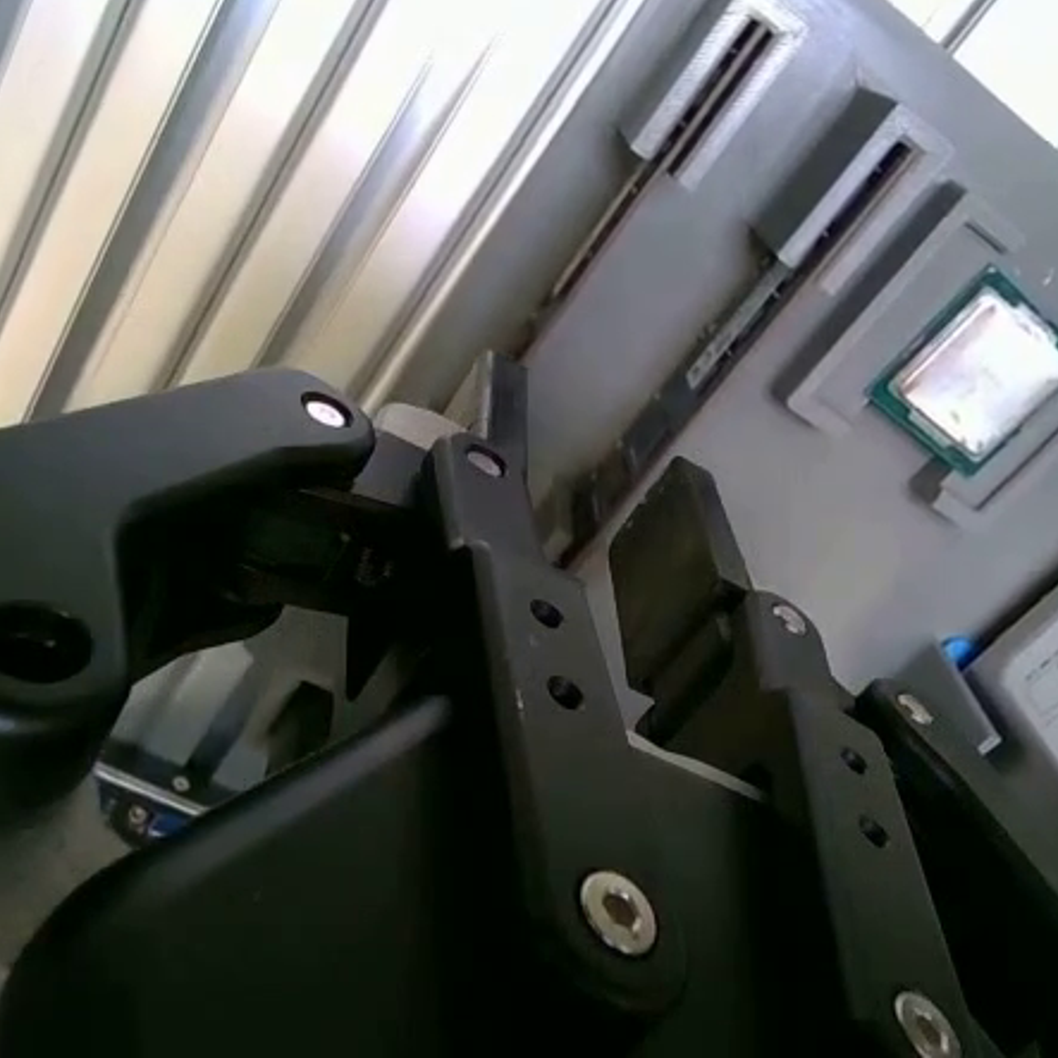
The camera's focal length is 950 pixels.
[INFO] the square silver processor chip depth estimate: 0.207 m
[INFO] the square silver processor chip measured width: 0.032 m
